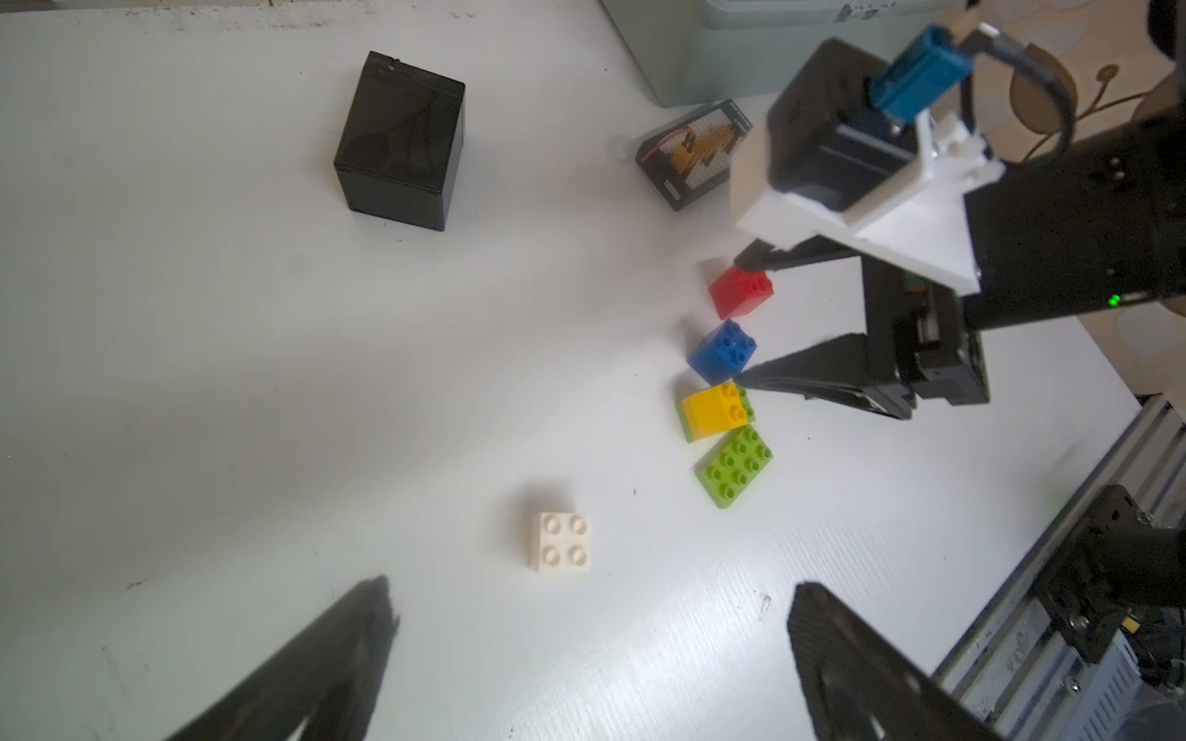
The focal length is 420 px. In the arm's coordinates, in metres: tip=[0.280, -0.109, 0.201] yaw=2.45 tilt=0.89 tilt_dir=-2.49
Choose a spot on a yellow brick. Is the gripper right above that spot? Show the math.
Yellow brick: pixel (713, 410)
Going straight down, the gripper lands at: (511, 567)
Gap right in the image ≈ 0.138 m
Gap up in the image ≈ 0.099 m
Image right, in the arm's axes = (cos(yaw), sin(yaw)) = (cos(2.45), sin(2.45)) = (-0.770, 0.638)
Image up, in the arm's axes = (-sin(yaw), cos(yaw)) = (-0.638, -0.770)
Move = gap right × image right + gap up × image up = 0.138 × (-0.770, 0.638) + 0.099 × (-0.638, -0.770) = (-0.169, 0.012) m
Goal = tip + move = (0.280, -0.109) + (-0.169, 0.012) = (0.111, -0.097) m
Length of the move = √((-0.169)² + 0.012²) = 0.169 m
Lined up (within 0.02 m)? 0.169 ≥ 0.02, so no
